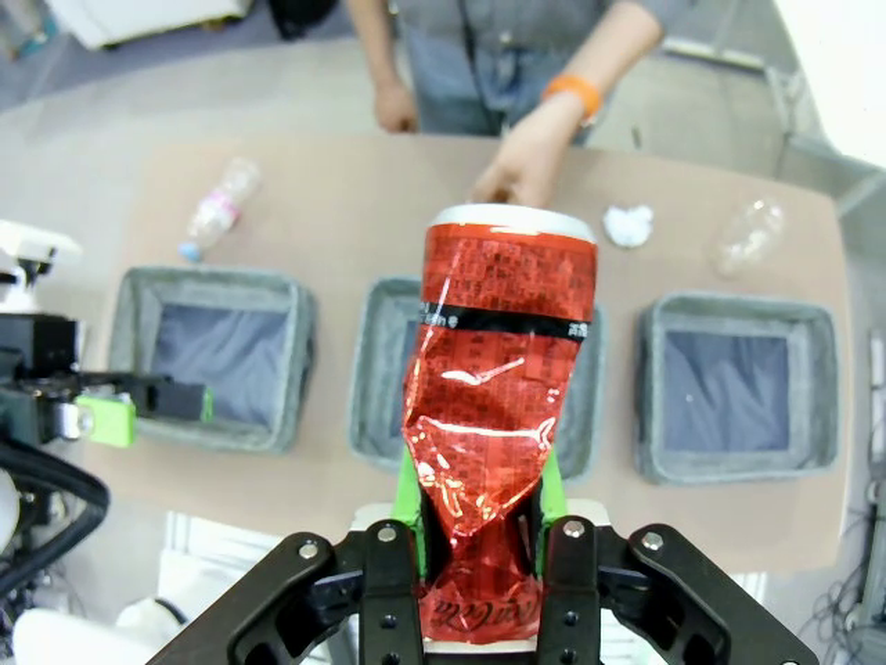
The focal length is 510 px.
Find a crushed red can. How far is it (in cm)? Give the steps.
Location: (508, 280)
Opposite edges: (405, 412), (554, 434)
Span in the image = sqrt((554 - 405)^2 + (434 - 412)^2) = 151 px
True span ≈ 4.1 cm
Distance = focal length * true span / span in the image = 510 * 4.1 / 151 = 13.8 cm
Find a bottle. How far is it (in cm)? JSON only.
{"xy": [216, 214], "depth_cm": 68.2}
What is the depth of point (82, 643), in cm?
38.3
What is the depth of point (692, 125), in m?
1.62
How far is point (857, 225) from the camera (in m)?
1.51
